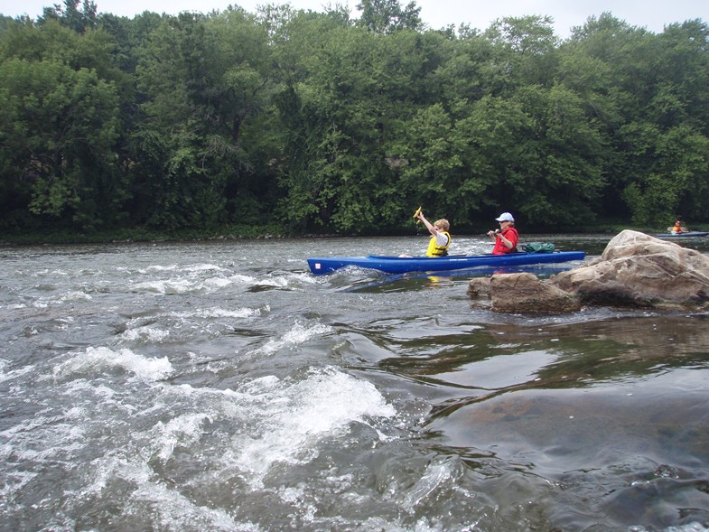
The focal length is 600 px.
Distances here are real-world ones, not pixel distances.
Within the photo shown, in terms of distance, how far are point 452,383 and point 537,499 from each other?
164cm

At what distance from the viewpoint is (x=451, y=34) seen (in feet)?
128

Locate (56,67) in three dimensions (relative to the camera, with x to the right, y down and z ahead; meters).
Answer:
(-12.92, -8.61, 25.80)

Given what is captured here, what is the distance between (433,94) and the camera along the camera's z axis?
33.2 meters

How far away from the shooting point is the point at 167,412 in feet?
13.2

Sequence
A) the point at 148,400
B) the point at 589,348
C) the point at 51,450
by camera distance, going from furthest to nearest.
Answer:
the point at 589,348, the point at 148,400, the point at 51,450

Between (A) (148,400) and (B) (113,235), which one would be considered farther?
(B) (113,235)

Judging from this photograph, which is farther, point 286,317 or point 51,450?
point 286,317

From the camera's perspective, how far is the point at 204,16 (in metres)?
33.2

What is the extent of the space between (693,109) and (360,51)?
20.6 metres

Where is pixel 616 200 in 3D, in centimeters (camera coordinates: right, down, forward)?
(1642, -408, 3731)

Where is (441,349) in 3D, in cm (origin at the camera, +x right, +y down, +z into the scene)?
(79, 75, 539)

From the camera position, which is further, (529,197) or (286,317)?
(529,197)

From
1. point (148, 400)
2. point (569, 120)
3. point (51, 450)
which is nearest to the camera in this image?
point (51, 450)

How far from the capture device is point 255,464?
3.26 meters

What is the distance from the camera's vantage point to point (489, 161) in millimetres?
30812

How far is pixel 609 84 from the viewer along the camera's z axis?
3678 cm

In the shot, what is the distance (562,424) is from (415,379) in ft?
4.35

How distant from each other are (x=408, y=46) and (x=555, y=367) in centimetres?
3176

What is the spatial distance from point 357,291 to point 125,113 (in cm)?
2691

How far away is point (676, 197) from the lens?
1321 inches

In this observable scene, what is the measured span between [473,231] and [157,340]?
26.8 metres

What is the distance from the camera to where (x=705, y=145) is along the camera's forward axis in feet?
110
